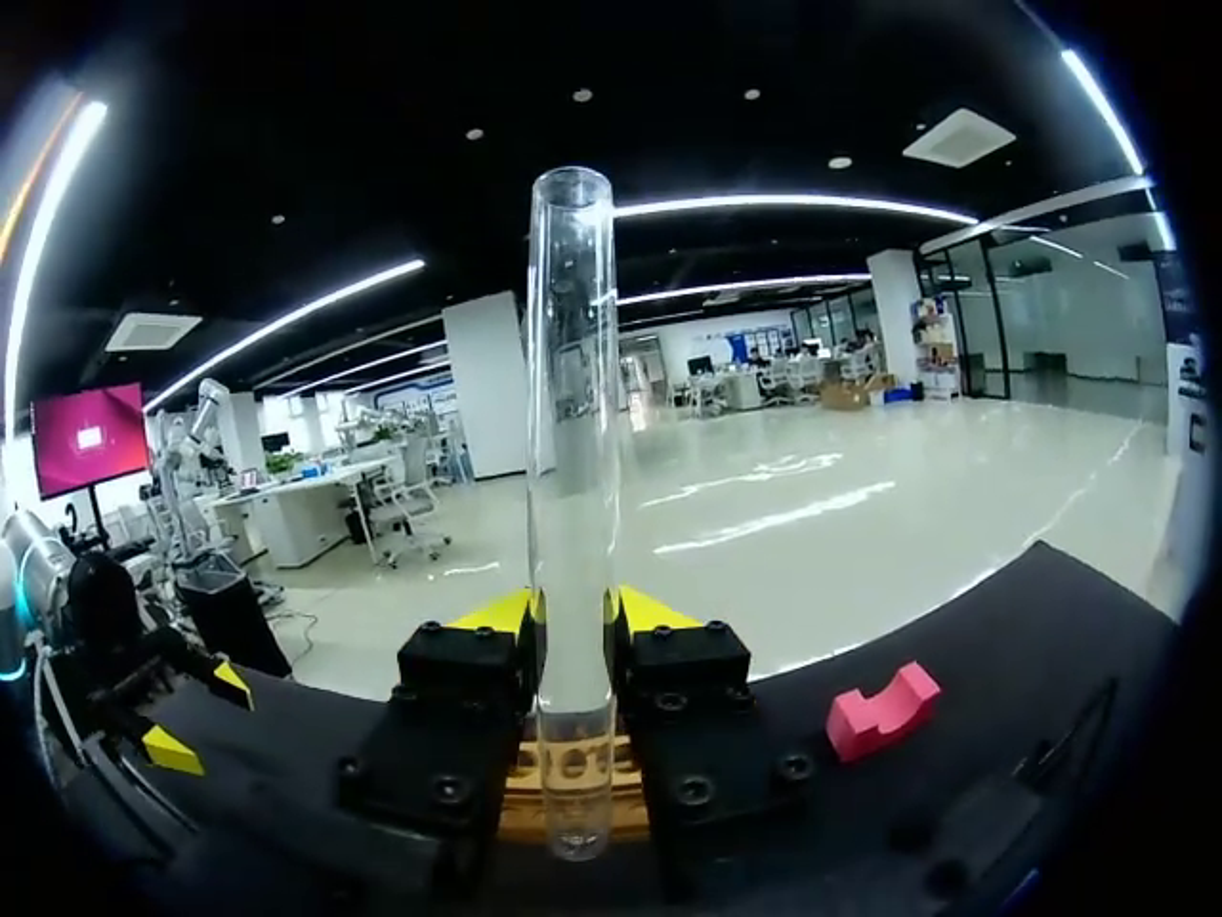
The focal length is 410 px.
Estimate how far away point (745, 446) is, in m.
4.268
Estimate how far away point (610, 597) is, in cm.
9.3
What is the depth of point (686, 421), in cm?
580.3
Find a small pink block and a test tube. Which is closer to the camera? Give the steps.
Small pink block: pixel (863, 725), depth ≈ 16.6 cm
Test tube: pixel (569, 277), depth ≈ 9.3 cm
Depths: 9.3 < 16.6
Answer: test tube
